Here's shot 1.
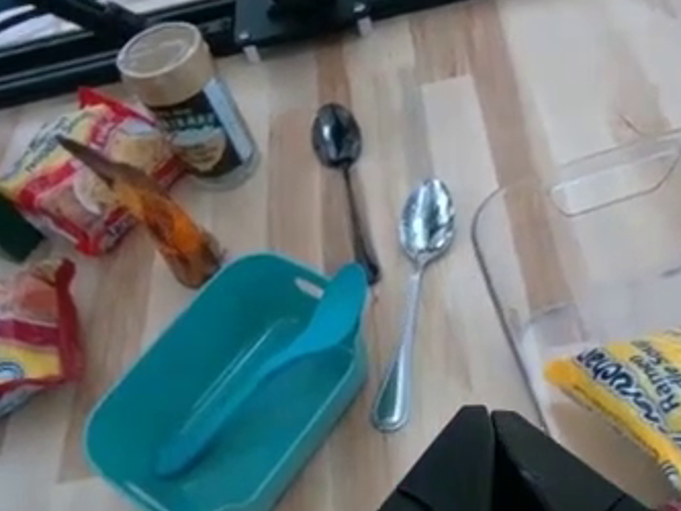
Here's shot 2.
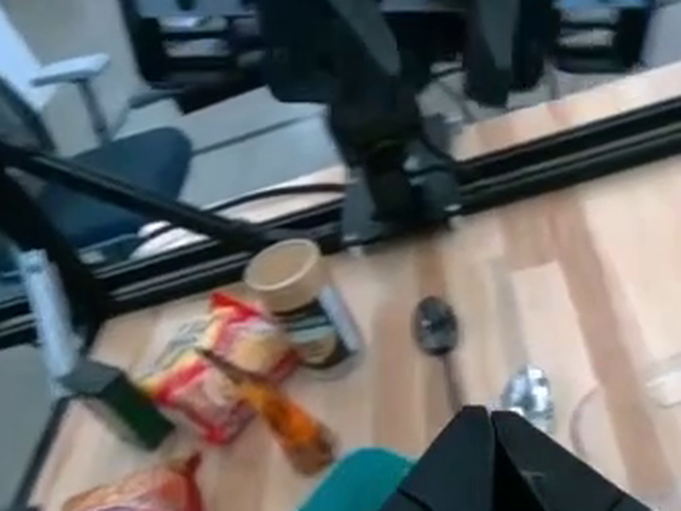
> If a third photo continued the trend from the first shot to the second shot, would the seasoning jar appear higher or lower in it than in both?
Lower
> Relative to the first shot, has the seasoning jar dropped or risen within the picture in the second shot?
Dropped
